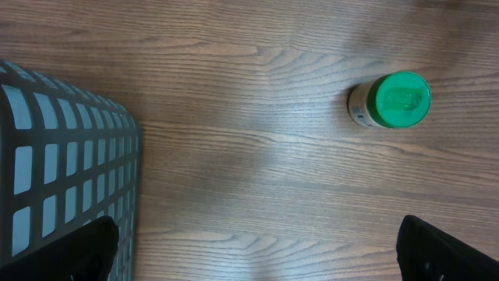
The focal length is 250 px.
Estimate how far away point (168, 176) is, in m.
0.39
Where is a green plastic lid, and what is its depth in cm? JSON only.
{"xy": [399, 97], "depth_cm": 29.3}
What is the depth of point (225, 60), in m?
0.37
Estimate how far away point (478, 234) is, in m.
0.39
